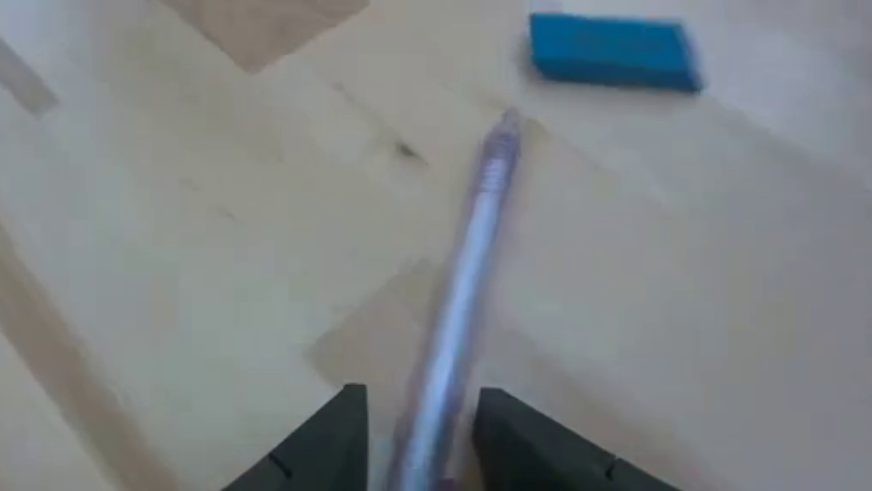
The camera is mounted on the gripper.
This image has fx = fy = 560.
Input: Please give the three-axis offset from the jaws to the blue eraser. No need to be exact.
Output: 5 cm to the right; 7 cm up; 6 cm forward
